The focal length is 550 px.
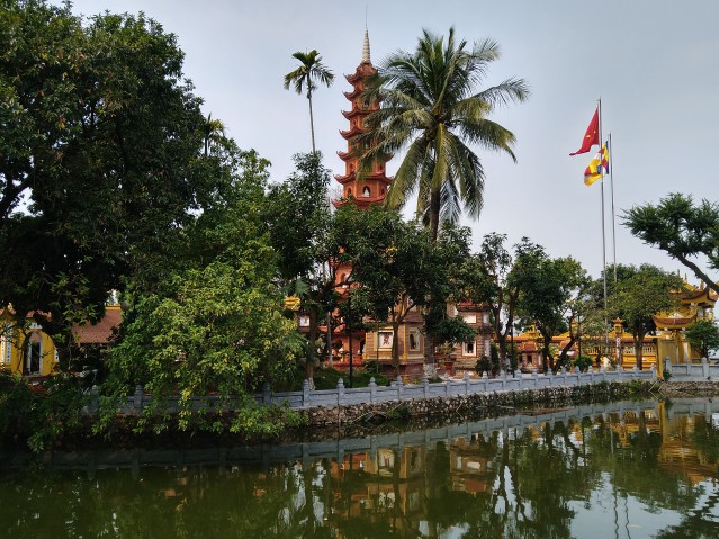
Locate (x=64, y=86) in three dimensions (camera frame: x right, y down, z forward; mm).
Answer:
(-5941, -3709, 11432)

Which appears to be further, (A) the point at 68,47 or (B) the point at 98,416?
(B) the point at 98,416

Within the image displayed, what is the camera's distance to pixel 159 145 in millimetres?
14030

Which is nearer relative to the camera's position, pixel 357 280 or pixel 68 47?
pixel 68 47

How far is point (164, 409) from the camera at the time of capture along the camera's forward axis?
44.0 feet

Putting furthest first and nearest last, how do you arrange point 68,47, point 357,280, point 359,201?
point 359,201
point 357,280
point 68,47

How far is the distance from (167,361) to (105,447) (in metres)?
3.58

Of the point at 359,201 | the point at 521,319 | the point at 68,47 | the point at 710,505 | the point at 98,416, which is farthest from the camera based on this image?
the point at 359,201

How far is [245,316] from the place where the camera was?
12.7 metres

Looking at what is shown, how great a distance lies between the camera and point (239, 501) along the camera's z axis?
33.9 feet

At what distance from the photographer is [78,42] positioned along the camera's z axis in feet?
38.3

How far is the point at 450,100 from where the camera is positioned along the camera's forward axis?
21143 mm

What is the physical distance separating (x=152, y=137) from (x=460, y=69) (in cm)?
1217

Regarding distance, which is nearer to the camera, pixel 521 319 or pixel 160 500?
pixel 160 500

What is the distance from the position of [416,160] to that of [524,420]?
1043cm

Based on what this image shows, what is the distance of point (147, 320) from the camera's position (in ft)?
41.7

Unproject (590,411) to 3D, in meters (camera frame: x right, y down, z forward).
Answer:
(9.48, 5.82, 22.38)

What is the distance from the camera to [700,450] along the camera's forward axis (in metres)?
13.7

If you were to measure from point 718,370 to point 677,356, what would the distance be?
4.70m

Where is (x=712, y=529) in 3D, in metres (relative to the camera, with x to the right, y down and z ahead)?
(5.07, 3.73, 7.76)

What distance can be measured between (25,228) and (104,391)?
4663 mm

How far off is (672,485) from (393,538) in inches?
232

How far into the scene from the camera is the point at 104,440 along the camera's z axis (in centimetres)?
1426
